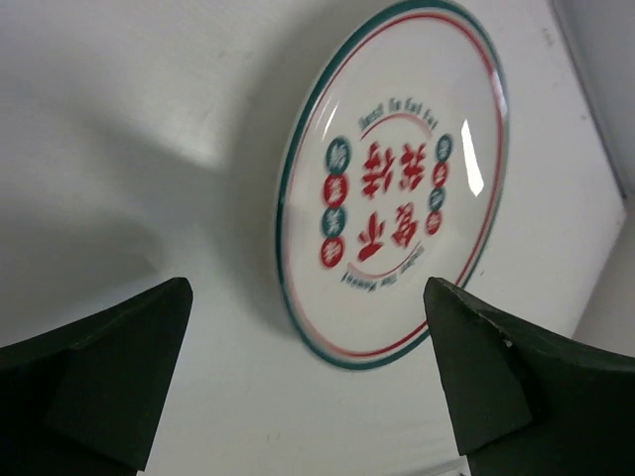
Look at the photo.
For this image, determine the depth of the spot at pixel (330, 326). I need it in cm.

22.1 cm

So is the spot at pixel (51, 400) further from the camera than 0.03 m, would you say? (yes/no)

Yes

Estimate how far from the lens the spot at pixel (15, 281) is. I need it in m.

0.119 m

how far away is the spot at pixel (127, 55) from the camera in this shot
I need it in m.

0.119 m

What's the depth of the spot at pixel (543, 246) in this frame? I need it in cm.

44.2 cm

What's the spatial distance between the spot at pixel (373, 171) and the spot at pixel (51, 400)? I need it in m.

0.171 m

